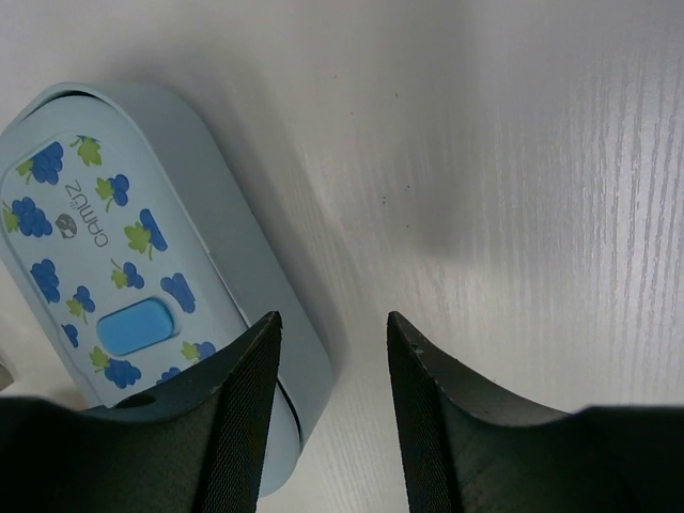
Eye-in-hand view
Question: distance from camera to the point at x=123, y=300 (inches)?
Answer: Roughly 7.0 inches from the viewpoint.

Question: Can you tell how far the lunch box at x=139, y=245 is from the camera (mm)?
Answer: I'd estimate 164 millimetres.

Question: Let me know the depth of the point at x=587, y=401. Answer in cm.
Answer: About 17.5 centimetres.

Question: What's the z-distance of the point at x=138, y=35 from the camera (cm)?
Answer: Depth: 18.4 centimetres.

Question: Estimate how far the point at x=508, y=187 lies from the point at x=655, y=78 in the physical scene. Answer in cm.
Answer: Roughly 5.3 centimetres.

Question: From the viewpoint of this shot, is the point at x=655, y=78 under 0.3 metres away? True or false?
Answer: true

